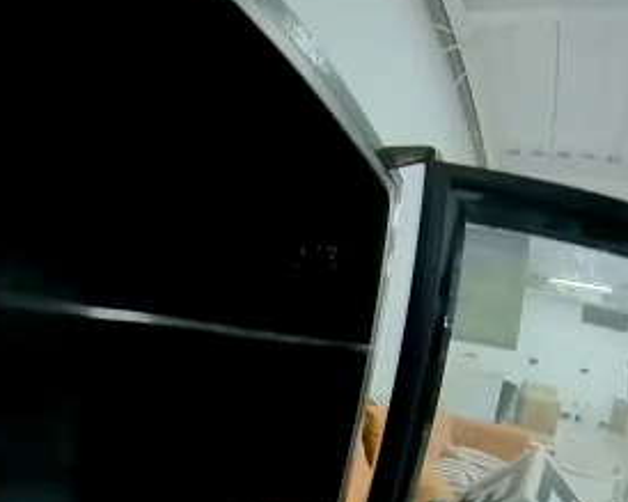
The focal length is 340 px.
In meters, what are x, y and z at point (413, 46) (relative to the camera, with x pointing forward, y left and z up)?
(1.591, -0.470, 0.968)

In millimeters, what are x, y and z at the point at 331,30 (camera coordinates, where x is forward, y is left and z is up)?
(944, -58, 617)

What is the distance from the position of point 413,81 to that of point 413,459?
166.5 cm

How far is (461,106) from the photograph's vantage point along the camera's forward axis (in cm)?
263.9

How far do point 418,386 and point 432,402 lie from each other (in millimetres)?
28

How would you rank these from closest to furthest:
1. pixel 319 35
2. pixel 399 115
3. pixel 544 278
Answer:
pixel 544 278 → pixel 319 35 → pixel 399 115

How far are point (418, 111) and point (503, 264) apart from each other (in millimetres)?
1516

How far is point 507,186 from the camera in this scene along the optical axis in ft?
1.022

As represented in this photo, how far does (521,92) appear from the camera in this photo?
8.255 feet

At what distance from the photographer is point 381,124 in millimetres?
1261

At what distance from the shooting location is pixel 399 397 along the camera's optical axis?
10.85 inches

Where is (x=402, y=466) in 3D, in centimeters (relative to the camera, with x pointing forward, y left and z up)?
(26.2, -8.3, -18.4)

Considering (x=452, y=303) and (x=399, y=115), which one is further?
(x=399, y=115)

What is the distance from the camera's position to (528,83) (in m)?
2.401

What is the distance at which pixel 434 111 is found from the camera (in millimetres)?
1912

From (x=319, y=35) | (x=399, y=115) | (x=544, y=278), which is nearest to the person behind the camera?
(x=544, y=278)

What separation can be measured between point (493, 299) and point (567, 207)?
0.111 meters

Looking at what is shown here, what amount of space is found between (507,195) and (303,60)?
8.62 inches

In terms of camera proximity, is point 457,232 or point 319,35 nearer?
point 457,232

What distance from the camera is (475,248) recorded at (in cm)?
32.6

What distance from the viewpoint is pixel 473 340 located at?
310 millimetres

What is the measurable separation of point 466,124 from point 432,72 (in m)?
1.132
